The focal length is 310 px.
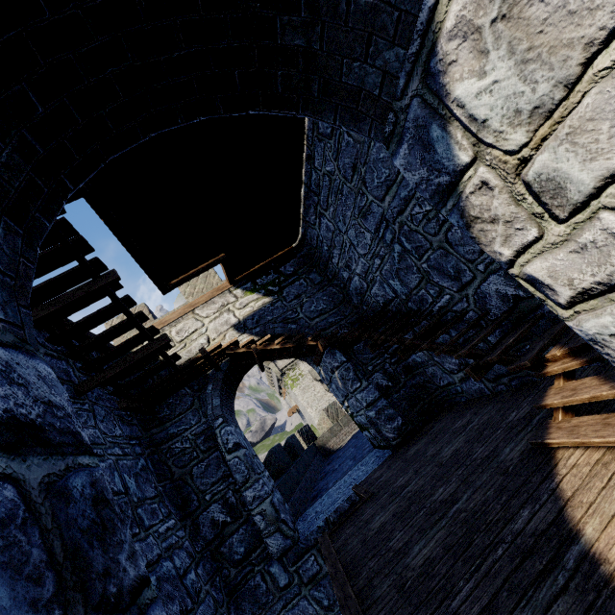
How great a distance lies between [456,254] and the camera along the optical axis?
4637mm

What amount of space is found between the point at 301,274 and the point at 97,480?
7.68 m

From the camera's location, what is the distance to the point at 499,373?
209 inches

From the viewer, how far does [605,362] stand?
145 inches

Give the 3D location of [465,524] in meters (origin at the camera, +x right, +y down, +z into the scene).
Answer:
(1.49, 2.04, 2.89)

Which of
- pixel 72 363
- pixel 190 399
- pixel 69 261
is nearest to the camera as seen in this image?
pixel 69 261

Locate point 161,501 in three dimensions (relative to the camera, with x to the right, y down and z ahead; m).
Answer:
(-2.74, 3.65, 5.80)

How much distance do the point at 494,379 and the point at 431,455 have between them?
1755 mm

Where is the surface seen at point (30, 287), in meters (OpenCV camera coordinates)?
(-1.71, -0.12, 1.89)

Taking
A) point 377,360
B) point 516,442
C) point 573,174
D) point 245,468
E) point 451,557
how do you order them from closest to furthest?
1. point 573,174
2. point 451,557
3. point 516,442
4. point 245,468
5. point 377,360

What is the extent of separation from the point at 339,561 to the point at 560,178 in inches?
185

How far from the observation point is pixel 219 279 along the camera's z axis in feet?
35.0

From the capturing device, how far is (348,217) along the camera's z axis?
6.48m

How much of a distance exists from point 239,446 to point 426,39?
23.5ft

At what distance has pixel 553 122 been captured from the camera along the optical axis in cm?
158

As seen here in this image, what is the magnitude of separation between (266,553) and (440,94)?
776 centimetres

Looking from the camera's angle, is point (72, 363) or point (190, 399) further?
point (190, 399)

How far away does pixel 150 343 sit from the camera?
18.8 ft

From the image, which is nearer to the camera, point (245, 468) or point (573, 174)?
point (573, 174)

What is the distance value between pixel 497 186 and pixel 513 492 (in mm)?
2682

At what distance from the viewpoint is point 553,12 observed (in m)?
1.37

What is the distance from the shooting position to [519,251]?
2.09 metres

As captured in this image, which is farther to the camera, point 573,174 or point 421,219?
point 421,219
